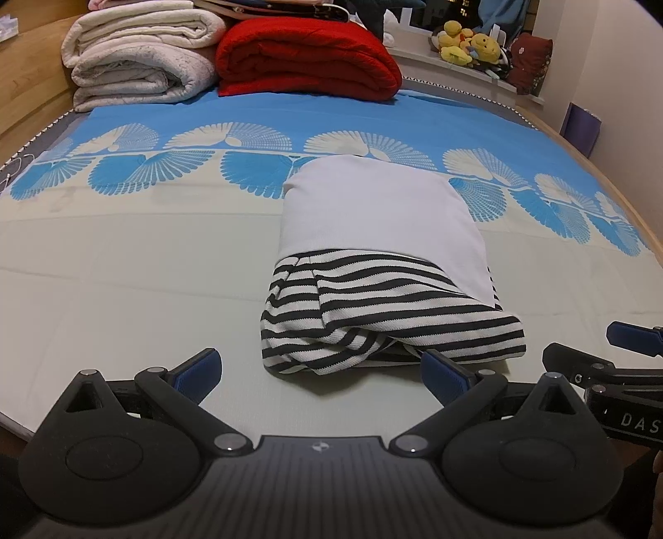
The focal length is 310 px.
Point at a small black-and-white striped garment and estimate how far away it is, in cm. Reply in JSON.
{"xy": [339, 309], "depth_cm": 23.6}
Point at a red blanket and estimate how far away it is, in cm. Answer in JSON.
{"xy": [268, 53], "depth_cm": 70.3}
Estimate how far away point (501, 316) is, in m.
0.260
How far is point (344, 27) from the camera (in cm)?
71.7
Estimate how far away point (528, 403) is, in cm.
6.7
